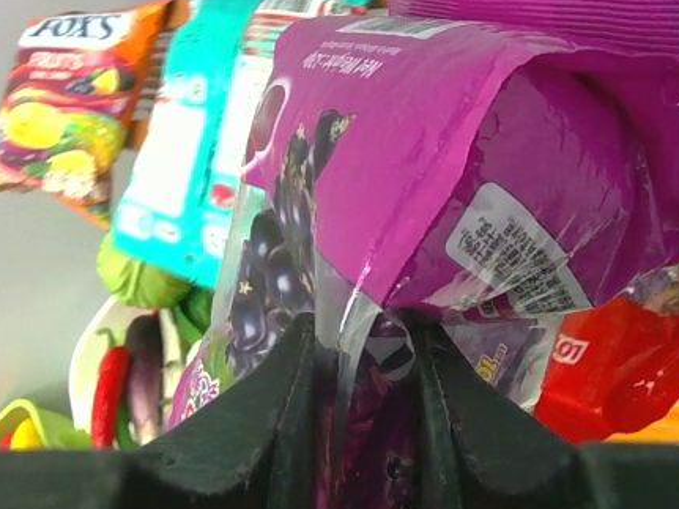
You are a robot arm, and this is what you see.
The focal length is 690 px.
How far would I have to move to get from the surface at (x=552, y=107) to the surface at (x=54, y=219) in a straight line in cm? Leave out the unit.
=> 69.8
From the camera, how far is the surface at (x=54, y=219) in cm? Leave out the unit.
=> 72.6
Find the difference in distance from the camera, the surface at (x=249, y=43) versus the surface at (x=393, y=213). Use cm. Leave out the unit.
=> 23.4
